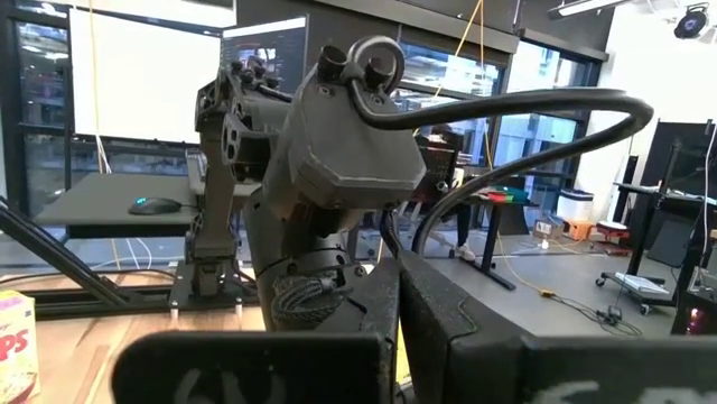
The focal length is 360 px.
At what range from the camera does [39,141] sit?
2891mm

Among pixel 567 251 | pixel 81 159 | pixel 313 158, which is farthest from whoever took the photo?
pixel 567 251

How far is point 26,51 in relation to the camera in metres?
2.759

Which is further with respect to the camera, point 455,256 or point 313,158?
point 455,256

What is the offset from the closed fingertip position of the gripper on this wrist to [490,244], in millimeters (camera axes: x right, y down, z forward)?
(1192, 391, 3412)

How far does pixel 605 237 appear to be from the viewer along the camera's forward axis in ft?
15.432

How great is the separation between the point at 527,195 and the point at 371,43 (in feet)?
11.196

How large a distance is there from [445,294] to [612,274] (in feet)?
13.483

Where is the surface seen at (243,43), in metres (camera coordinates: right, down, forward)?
(-0.431, -0.556, 1.267)

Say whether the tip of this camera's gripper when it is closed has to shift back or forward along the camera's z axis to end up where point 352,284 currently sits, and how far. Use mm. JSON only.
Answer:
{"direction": "forward", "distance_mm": 100}

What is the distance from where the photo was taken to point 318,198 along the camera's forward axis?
15.7cm

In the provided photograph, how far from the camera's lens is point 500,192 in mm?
3127

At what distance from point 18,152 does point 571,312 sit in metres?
4.592

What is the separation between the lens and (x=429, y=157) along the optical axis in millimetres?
2495

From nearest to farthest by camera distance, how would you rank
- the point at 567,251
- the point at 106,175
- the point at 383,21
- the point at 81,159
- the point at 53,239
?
the point at 53,239, the point at 106,175, the point at 81,159, the point at 383,21, the point at 567,251

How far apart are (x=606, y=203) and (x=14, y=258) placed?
606.3 centimetres

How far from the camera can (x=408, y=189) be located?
0.164m

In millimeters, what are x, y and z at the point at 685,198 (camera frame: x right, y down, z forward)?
(3050, -35, 3439)

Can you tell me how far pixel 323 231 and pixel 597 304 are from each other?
3.597 m

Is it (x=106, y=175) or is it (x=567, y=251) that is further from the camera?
(x=567, y=251)

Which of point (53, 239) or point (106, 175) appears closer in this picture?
point (53, 239)

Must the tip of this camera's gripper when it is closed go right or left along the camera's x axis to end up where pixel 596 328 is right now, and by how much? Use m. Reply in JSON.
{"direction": "right", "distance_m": 1.716}

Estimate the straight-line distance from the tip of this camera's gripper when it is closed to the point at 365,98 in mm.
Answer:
105

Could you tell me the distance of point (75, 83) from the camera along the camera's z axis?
255.0cm

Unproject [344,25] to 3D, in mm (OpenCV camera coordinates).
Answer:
(-209, -1688, 3460)

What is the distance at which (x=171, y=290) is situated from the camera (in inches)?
26.46

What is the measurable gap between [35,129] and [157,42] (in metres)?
1.243
